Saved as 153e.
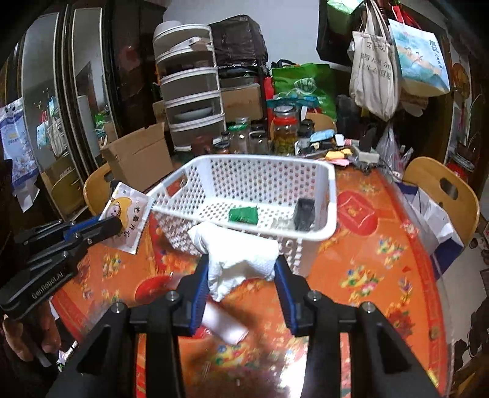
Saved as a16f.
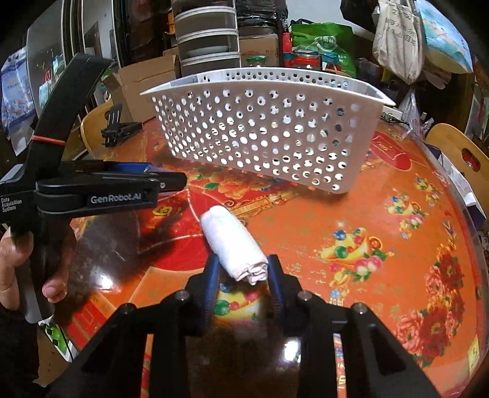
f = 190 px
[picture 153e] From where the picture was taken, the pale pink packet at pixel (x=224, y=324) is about 20.9 centimetres away.
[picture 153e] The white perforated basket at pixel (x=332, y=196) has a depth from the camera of 23.7 centimetres.
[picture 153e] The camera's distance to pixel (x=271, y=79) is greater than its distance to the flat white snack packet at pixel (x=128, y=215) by 84.0 centimetres.
